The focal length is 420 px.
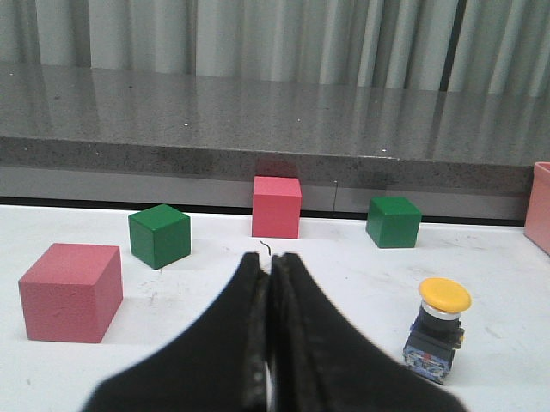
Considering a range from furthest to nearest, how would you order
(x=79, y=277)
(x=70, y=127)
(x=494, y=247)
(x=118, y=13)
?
(x=118, y=13) > (x=70, y=127) > (x=494, y=247) > (x=79, y=277)

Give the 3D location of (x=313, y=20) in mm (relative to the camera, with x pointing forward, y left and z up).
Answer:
(1131, -100, 446)

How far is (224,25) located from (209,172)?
2.173ft

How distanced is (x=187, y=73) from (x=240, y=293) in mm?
1139

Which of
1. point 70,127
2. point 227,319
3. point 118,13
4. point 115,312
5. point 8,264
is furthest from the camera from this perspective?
point 118,13

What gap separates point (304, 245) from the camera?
52.6 centimetres

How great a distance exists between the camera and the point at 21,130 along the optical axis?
570 millimetres

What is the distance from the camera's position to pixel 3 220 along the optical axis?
0.535 m

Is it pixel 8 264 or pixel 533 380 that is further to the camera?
pixel 8 264

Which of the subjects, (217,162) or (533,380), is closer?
(533,380)

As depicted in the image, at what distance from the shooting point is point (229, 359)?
6.7 cm

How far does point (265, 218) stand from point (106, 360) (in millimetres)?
243

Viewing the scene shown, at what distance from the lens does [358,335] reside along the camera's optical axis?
79 mm

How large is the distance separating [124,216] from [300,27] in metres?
0.790

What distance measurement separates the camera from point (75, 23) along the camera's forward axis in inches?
43.88

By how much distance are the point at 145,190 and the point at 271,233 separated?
0.190 metres

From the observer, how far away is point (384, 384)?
0.202ft

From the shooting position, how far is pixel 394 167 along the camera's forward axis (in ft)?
1.873

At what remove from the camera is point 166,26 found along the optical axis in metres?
1.083

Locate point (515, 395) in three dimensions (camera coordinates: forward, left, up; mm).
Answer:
(332, -188, -163)

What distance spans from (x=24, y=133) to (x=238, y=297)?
0.574 m

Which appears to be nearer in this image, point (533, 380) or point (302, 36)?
point (533, 380)

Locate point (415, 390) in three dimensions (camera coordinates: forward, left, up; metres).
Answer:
(0.060, -0.020, -0.029)
